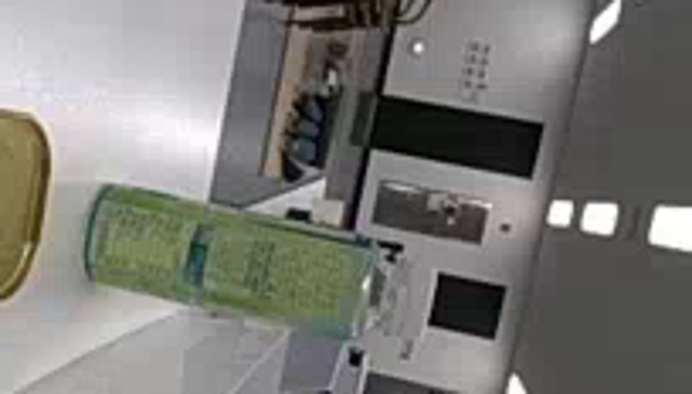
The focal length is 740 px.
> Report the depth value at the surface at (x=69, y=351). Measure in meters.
0.382 m.
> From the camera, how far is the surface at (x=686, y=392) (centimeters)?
446.0 cm.
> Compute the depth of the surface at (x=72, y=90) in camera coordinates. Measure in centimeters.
34.6 cm.
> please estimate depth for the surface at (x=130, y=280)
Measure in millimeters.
375 mm.
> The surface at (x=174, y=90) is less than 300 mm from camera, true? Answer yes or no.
No.
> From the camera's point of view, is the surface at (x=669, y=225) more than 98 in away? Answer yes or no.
Yes.
